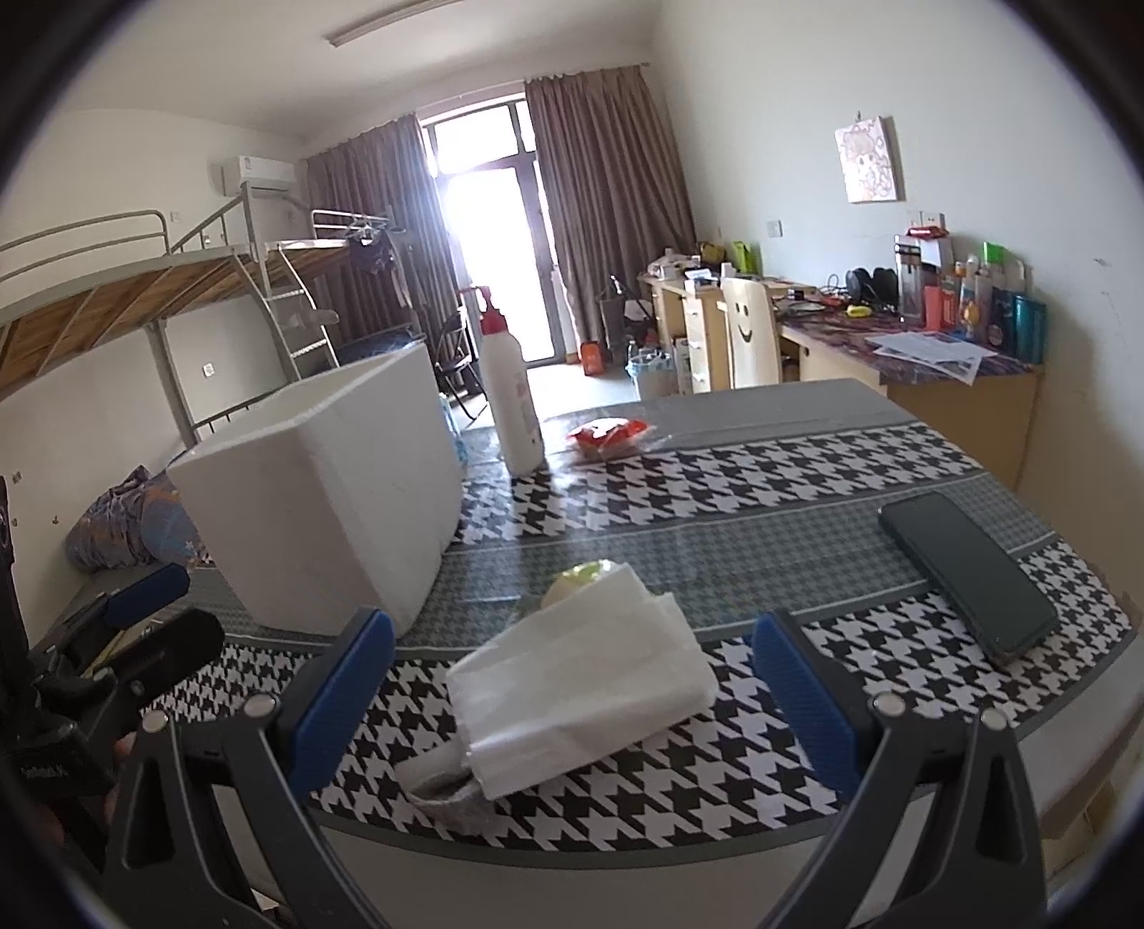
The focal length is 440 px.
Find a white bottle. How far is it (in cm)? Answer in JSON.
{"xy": [502, 359], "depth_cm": 40.2}
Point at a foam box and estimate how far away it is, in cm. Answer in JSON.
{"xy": [323, 504], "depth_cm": 21.5}
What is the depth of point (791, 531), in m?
0.296
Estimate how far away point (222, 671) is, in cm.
25.1
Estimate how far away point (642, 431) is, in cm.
45.4
